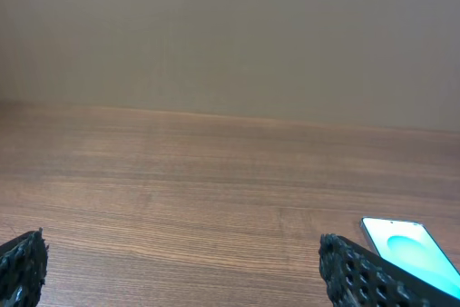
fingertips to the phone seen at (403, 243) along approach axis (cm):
17
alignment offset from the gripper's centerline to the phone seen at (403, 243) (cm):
right: 24 and down: 17
